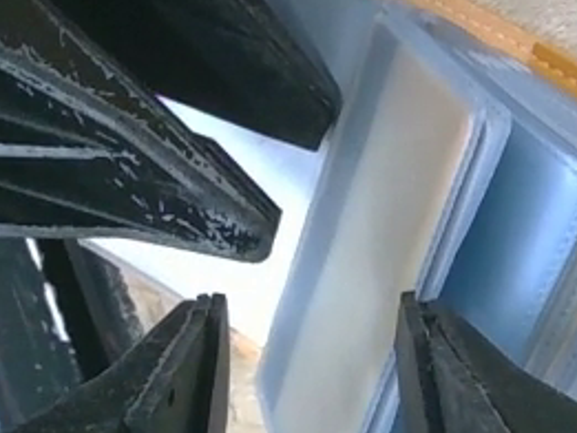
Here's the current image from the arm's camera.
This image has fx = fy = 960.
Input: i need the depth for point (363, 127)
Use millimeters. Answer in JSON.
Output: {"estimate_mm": 185}
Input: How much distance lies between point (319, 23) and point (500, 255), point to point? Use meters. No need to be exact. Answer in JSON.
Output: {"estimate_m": 0.07}
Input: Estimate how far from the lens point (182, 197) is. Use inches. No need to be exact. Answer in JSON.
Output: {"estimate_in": 7}
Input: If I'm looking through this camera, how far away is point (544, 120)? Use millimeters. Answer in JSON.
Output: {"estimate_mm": 153}
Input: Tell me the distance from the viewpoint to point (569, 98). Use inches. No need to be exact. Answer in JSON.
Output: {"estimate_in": 7}
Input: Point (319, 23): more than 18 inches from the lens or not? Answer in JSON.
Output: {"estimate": false}
